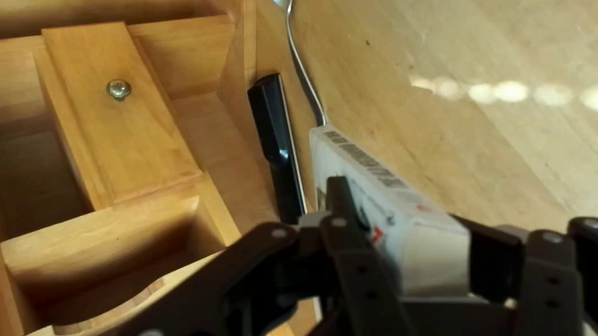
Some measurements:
Question: Check which of the point at (275, 185) and the small drawer at (117, 117) is farther from the camera. Use a full sentence.
Answer: Depth comparison of the point at (275, 185) and the small drawer at (117, 117): the farther is the point at (275, 185).

Question: How much further from the lens than the point at (563, 258) is the point at (28, 44), in centimeters? Use a full sentence.
Answer: Relative to the camera, the point at (28, 44) is deeper than the point at (563, 258) by 31.2cm.

Question: Compute the depth of the point at (529, 92) in camera coordinates. In centimeters, please. Use a full sentence.
Answer: Relative to the camera, the point at (529, 92) sits at a depth of 28.0cm.

Question: I'd like to know which is nearer the camera: the point at (76, 177) or the point at (28, 310). Use a full sentence.
Answer: Measured from the camera, the closer of the point at (76, 177) and the point at (28, 310) is the point at (28, 310).

Question: Calculate the distance from the small drawer at (117, 117) to the point at (529, 92). In centimeters, please. Use a full sentence.
Answer: From the small drawer at (117, 117) to the point at (529, 92) it is 33.9cm.

Question: Please compute the straight-line distance between the point at (563, 258) and the point at (90, 148). In centimeters, please. Use a full sentence.
Answer: The direct distance between the point at (563, 258) and the point at (90, 148) works out to 36.5cm.

Question: For this image, is the point at (90, 148) less than 20cm away from the camera?
Answer: no

